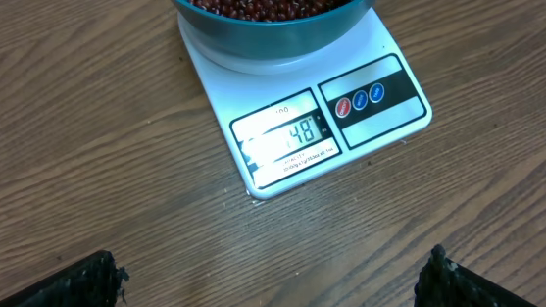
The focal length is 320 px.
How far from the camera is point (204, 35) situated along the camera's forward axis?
0.217 m

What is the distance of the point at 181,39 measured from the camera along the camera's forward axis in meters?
0.284

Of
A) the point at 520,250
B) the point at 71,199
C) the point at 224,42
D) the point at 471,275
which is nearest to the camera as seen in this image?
the point at 471,275

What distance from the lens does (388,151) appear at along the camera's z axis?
0.810ft

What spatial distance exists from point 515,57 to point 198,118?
0.271 metres

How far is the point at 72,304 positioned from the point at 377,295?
197 mm

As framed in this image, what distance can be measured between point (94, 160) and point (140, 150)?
37mm

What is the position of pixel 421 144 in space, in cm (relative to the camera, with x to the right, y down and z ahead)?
(11.6, -0.7, 24.8)

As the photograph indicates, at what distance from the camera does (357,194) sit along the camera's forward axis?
0.238 m

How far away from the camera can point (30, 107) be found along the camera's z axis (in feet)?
0.885

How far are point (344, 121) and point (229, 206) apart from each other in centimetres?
10.7

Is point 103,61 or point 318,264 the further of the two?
point 103,61

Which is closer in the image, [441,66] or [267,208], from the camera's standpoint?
[267,208]

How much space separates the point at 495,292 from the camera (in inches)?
2.73

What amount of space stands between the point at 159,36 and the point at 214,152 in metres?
0.122

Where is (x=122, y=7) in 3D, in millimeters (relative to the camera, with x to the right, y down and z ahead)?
(-140, -136, 297)

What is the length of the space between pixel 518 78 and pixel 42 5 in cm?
43.0

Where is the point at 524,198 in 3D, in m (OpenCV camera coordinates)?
(0.187, 0.034, 0.232)

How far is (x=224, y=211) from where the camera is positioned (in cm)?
23.8

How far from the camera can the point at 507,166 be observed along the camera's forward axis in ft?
0.788

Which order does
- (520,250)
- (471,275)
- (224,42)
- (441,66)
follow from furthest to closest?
(441,66) > (520,250) > (224,42) > (471,275)

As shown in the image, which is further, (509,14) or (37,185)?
(509,14)

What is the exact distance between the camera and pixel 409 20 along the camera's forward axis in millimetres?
281
